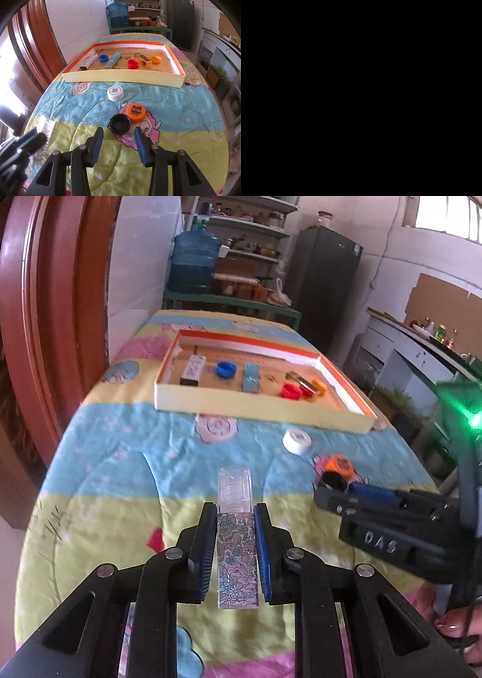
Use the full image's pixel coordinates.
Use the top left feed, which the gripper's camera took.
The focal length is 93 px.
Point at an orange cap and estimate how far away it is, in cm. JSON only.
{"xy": [135, 112], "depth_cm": 13.5}
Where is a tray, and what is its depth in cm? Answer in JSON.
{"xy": [123, 78], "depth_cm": 18.5}
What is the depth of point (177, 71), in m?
0.181
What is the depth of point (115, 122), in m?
0.137
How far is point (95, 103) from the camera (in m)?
0.171
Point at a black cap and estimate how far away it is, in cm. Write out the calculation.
Location: (120, 124)
Edges: (110, 118), (128, 130)
Span in the image = √((128 - 110)² + (130 - 118)²) = 22 px
True span ≈ 3.2 cm
Depth = focal length · true span / span in the image = 93 · 3.2 / 22 = 13.5 cm
